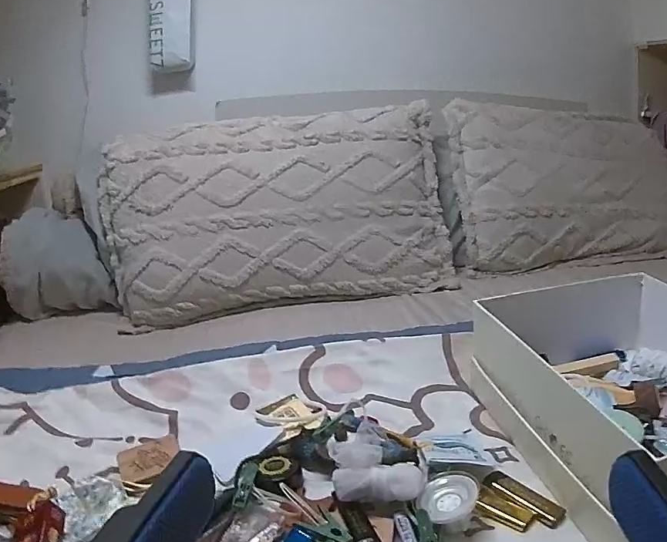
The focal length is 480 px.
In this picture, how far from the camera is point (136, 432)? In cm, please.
50.0 centimeters
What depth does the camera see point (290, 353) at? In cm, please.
58.2 centimeters
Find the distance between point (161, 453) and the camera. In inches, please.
17.9 inches
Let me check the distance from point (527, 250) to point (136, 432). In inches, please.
31.3 inches
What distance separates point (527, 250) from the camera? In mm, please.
922 millimeters
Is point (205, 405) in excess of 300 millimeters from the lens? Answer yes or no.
yes
